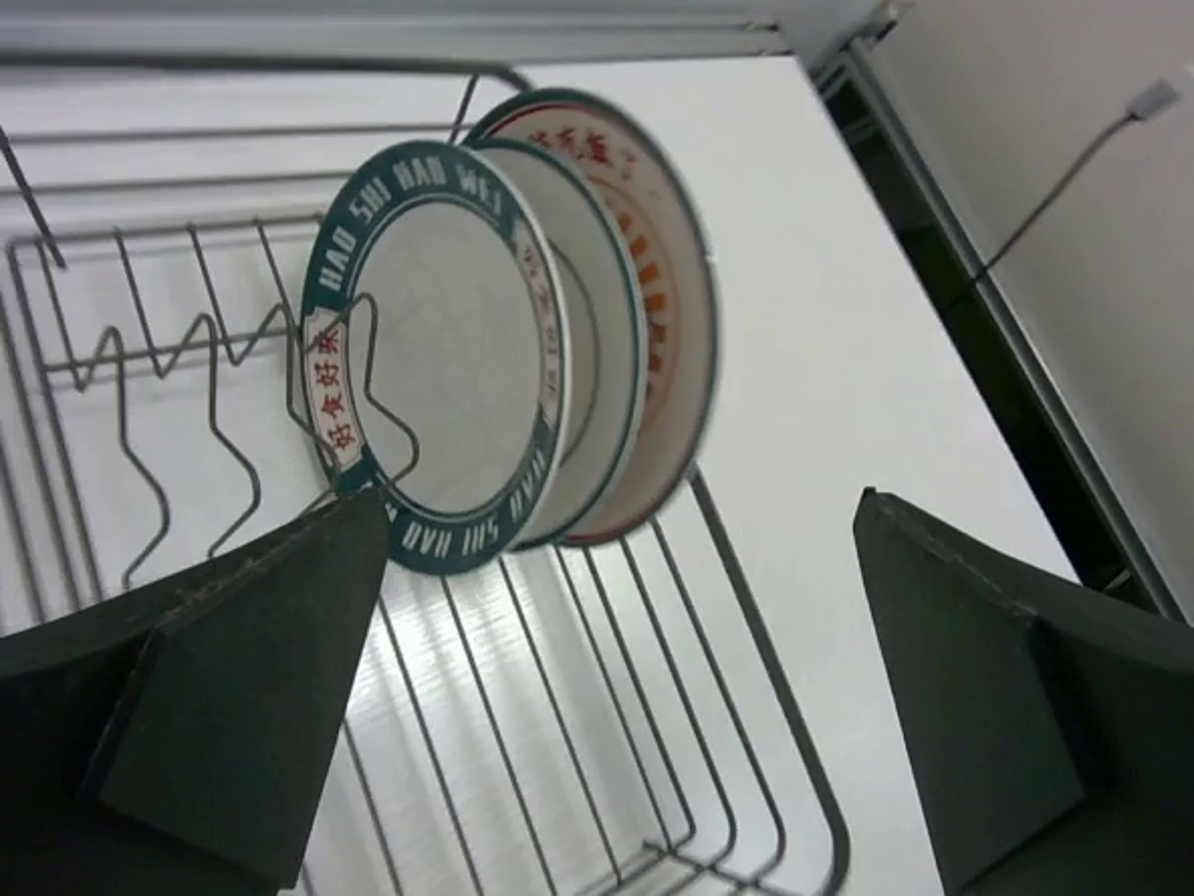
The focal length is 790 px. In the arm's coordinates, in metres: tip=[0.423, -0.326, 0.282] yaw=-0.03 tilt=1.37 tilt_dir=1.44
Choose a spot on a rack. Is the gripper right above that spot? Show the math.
Rack: at (575, 719)
Spot straight below the gripper: (362, 694)
Offset right in the image ≈ 0.107 m
Offset up in the image ≈ -0.005 m
Image right, in the arm's axes = (cos(yaw), sin(yaw)) = (cos(-0.03), sin(-0.03)) = (1.000, -0.030)
Image up, in the arm's axes = (-sin(yaw), cos(yaw)) = (0.030, 1.000)
Move = offset right × image right + offset up × image up = 0.107 × (1.000, -0.030) + (-0.005) × (0.030, 1.000) = (0.107, -0.008) m
New position = tip + move = (0.423, -0.326) + (0.107, -0.008) = (0.530, -0.334) m
Length of the move = √(0.107² + (-0.008)²) = 0.107 m
Lined up (within 0.02 m)? 0.107 ≥ 0.02, so no
